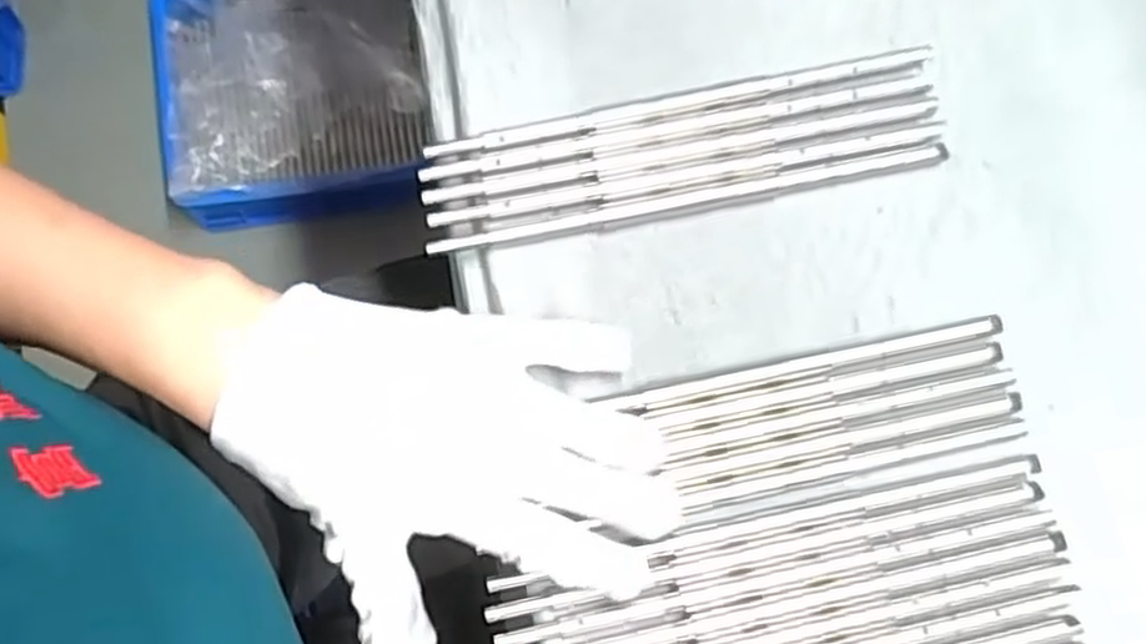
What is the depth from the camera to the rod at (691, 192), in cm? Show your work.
Edge pixels: (429, 241), (942, 159)
Actual size parallel to the image plane: about 20.6 cm
Size in the image = sqrt((942 - 429)^2 + (241 - 159)^2) = 520 px
Focal length: about 920 px
Depth = focal length * actual size / size in the image = 920 * 20.6 / 520 = 36.4 cm
